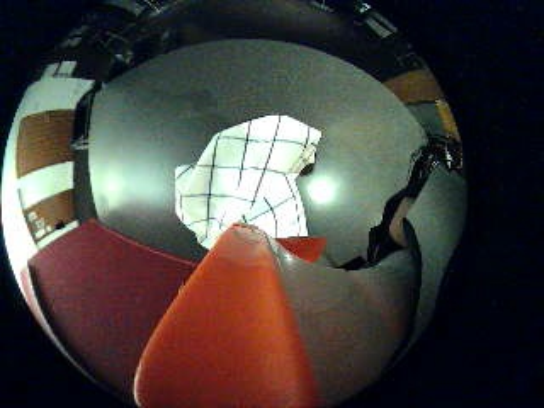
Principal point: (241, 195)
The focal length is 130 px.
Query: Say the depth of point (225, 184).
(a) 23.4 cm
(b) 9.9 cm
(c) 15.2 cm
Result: a
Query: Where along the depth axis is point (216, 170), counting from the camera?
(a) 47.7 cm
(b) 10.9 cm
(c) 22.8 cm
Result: c
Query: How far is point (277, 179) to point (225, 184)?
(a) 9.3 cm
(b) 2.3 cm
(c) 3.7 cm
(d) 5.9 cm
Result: a
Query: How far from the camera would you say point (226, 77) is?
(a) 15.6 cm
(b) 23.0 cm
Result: b
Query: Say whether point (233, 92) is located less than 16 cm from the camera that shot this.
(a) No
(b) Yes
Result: a
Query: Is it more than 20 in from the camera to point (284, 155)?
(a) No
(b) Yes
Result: a
